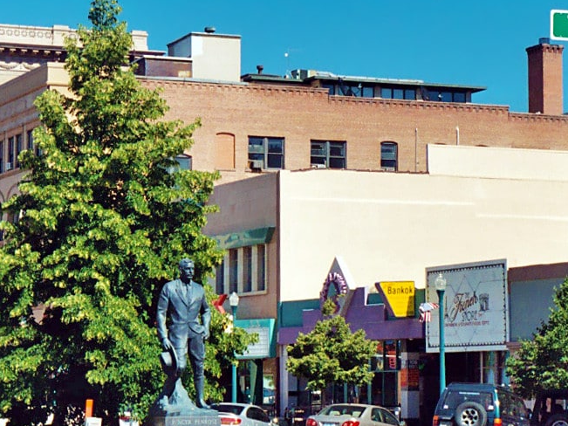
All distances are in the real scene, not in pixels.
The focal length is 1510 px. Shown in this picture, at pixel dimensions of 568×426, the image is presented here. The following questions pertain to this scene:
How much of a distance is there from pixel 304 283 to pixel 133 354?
107 ft

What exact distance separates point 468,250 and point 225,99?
17701mm

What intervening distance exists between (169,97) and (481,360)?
28584 millimetres

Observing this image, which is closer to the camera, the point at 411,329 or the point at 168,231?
the point at 168,231

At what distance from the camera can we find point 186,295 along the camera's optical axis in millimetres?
27799

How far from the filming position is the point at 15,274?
3143cm

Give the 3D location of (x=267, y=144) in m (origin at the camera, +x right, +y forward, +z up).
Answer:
(-0.86, 78.35, 3.55)

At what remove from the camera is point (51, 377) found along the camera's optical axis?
31.7 meters

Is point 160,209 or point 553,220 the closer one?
point 160,209

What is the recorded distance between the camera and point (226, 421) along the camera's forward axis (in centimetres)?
4114

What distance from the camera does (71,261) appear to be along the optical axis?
3166cm

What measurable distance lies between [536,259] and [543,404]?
33.5 metres

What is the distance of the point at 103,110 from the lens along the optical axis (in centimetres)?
3231

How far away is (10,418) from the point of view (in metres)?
31.9

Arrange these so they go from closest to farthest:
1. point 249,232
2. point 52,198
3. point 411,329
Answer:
point 52,198 → point 411,329 → point 249,232

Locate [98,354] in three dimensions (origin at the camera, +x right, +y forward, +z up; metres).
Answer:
(-3.79, 30.95, -2.89)

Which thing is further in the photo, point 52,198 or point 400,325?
point 400,325

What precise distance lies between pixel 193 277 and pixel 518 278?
21.1m

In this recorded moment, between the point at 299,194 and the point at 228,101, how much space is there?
15.5m

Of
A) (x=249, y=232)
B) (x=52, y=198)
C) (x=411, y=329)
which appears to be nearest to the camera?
(x=52, y=198)

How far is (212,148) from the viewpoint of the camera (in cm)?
7714

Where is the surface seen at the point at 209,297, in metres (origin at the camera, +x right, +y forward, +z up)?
(-1.56, 31.83, -1.77)

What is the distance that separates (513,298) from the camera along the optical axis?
50.9 metres
